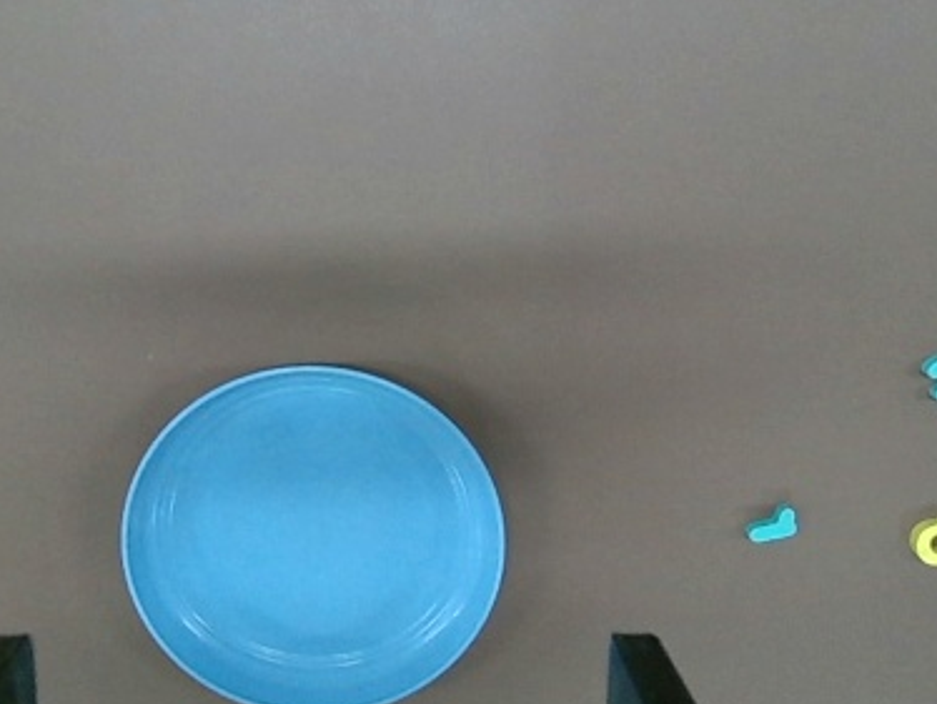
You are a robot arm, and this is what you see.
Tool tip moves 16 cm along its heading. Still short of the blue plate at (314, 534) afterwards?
Yes.

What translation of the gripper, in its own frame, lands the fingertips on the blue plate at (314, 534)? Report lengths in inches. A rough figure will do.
1 left, 4 down and 14 forward

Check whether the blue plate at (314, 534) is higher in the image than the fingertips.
Yes.

